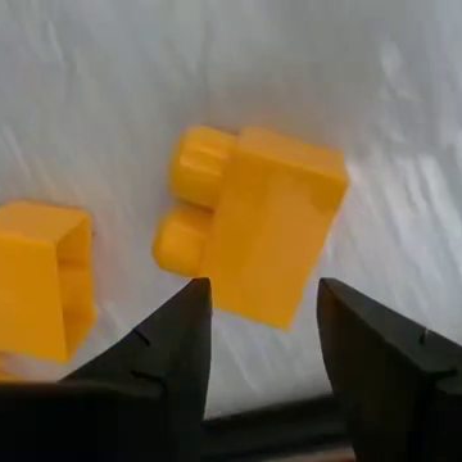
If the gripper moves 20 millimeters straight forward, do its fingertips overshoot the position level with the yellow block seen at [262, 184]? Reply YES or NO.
NO
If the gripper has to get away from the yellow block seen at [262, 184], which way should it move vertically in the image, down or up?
down
